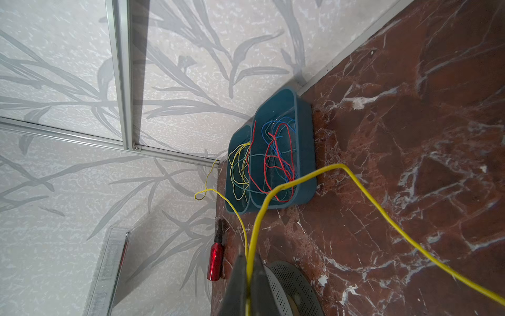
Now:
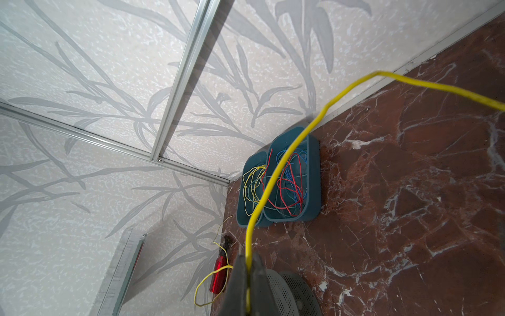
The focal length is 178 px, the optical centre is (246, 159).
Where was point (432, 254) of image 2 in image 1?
[472, 248]
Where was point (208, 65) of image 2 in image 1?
[153, 15]
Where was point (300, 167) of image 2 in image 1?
[290, 139]
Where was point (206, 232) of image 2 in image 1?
[200, 218]
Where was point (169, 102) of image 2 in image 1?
[116, 76]
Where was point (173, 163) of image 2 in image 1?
[152, 149]
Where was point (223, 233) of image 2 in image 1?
[217, 218]
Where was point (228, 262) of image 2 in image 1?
[224, 248]
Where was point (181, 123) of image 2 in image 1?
[146, 102]
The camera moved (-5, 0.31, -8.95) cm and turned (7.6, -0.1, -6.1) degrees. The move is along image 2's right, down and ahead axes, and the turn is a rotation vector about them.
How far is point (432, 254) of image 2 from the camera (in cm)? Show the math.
In image 1: (472, 248)
Lens distortion: small, but non-square pixels can throw off triangulation
Depth by eye ≈ 25.4 cm
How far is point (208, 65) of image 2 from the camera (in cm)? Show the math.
In image 1: (153, 15)
Lens distortion: small, but non-square pixels can throw off triangulation
Depth by eye ≈ 44.3 cm
